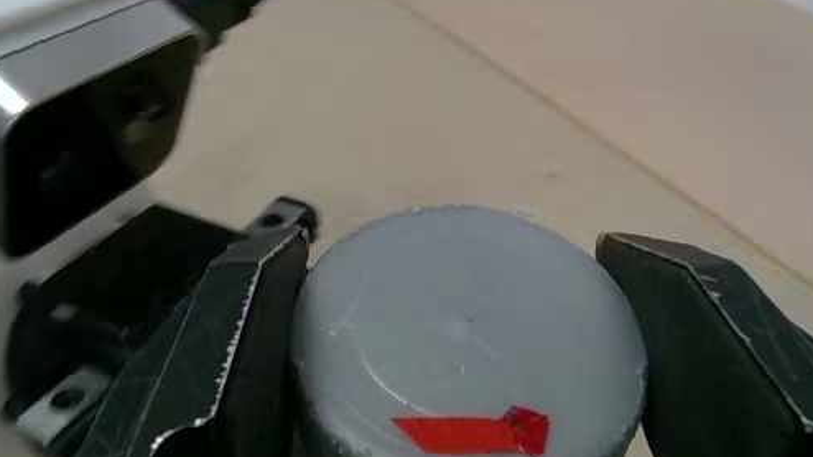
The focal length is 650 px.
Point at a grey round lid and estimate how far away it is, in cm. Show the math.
Position in the image: (461, 341)
Edges: (294, 316), (637, 427)
Apparent size = √((637 - 294)² + (427 - 316)²) = 361 px
True size ≈ 4.4 cm
Depth = focal length × true size / apparent size = 650 × 4.4 / 361 = 7.9 cm
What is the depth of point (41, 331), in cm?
13.1
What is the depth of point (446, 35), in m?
0.502
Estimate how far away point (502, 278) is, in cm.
8.9
